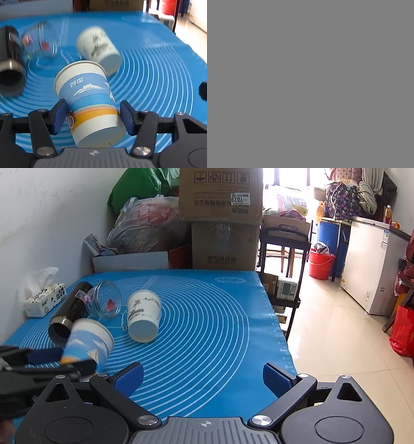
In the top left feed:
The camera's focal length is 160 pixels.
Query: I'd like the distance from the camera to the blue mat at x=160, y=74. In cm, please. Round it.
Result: approx. 31 centimeters
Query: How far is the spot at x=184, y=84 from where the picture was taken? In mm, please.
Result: approx. 288 millimeters
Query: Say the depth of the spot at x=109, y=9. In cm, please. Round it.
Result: approx. 67 centimeters
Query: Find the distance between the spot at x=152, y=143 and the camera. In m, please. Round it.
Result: approx. 0.07 meters
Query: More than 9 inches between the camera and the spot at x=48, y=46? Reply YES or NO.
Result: YES
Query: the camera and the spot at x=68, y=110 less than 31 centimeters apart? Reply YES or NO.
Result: YES
